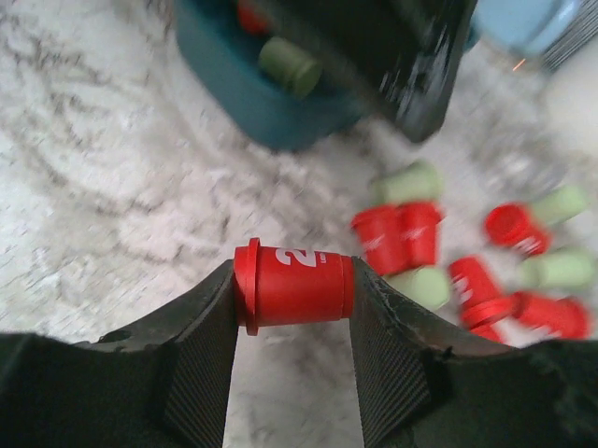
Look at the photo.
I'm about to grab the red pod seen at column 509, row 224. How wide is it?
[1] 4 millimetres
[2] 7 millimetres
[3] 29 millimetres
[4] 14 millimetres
3
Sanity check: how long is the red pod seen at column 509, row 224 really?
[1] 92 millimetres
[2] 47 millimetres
2
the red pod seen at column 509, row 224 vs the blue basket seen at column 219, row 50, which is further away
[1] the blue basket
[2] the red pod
2
